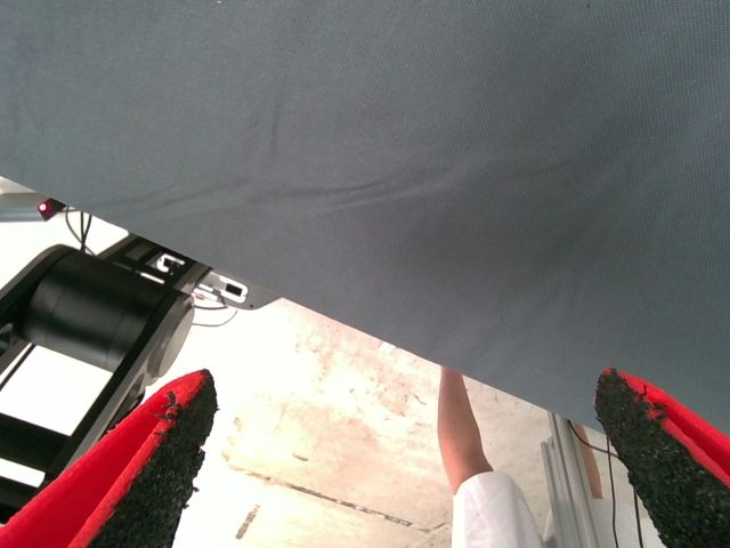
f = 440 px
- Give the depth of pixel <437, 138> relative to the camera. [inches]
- The camera depth at pixel <437, 138> is 7.3 in.
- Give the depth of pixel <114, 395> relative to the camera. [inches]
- The camera depth at pixel <114, 395> is 17.0 in.
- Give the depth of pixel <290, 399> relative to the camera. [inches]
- The camera depth at pixel <290, 399> is 66.1 in.
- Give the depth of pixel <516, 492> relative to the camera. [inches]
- The camera depth at pixel <516, 492> is 33.4 in.
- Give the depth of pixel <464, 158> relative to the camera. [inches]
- The camera depth at pixel <464, 158> is 7.4 in.
